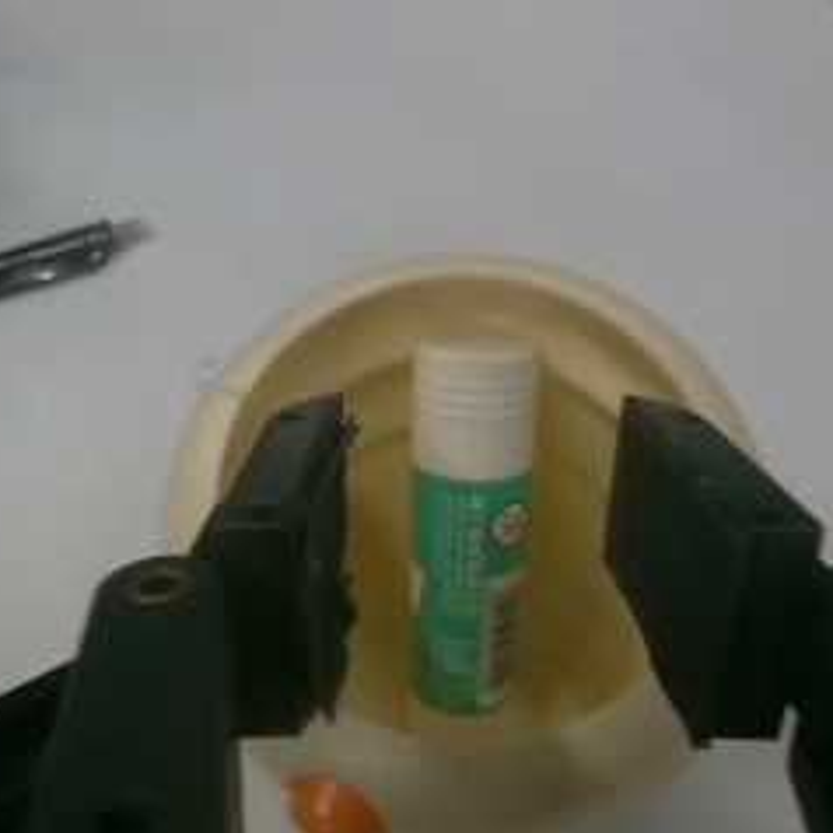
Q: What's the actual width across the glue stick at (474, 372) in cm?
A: Something like 2.3 cm.
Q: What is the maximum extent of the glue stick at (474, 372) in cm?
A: 7.8 cm, roughly.
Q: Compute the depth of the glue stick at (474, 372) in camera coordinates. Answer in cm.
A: Roughly 14.4 cm.
